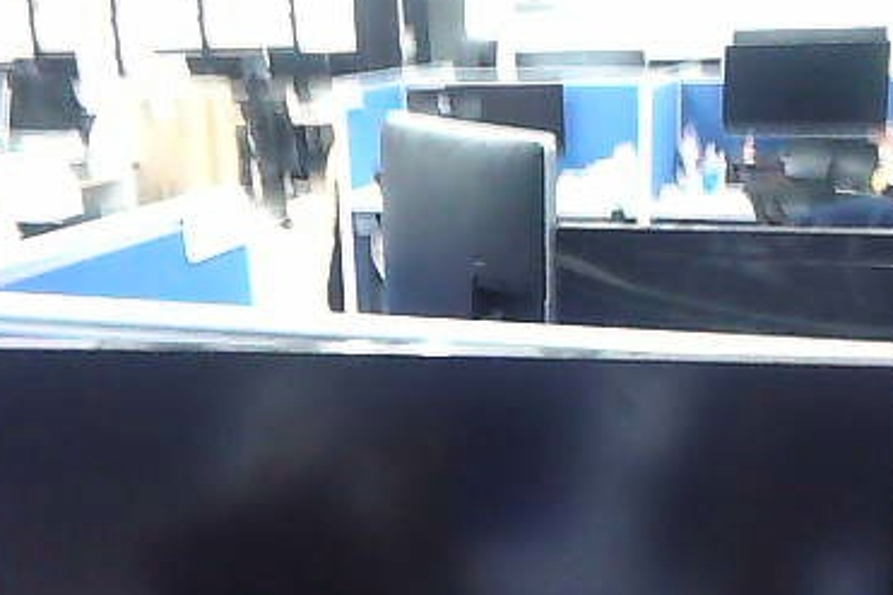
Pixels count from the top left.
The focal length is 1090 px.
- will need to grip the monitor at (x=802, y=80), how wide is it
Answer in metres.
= 0.33
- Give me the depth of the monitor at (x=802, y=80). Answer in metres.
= 3.62
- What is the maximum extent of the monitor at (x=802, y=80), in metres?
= 0.51
